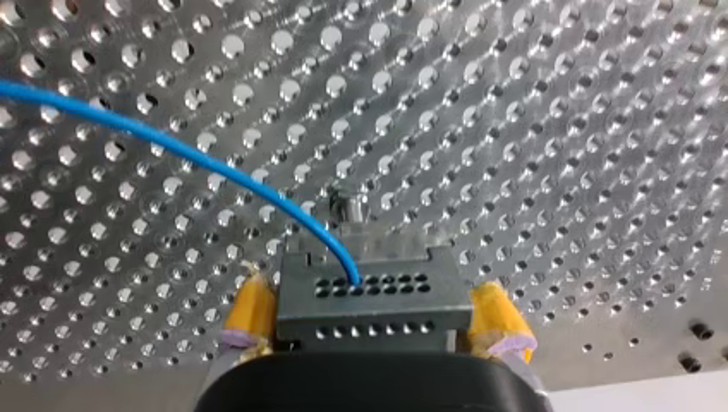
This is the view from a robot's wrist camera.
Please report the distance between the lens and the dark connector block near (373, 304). roughly 11.2 centimeters
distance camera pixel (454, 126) roughly 23.9 centimeters
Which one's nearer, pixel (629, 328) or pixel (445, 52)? pixel (445, 52)
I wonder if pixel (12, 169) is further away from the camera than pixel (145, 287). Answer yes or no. no
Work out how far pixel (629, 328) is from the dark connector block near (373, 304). roughly 26.6 centimeters
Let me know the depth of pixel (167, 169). roughly 23.7 centimeters
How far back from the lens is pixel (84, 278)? roughly 26.4 centimeters
